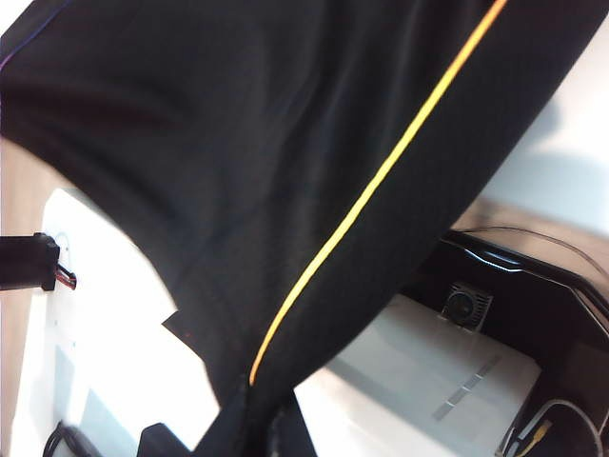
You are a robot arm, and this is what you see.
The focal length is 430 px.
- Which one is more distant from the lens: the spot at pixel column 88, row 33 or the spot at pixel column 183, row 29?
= spot at pixel column 88, row 33
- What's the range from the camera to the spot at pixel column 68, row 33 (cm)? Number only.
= 39.0
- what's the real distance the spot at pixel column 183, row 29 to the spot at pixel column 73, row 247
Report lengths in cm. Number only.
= 27.7
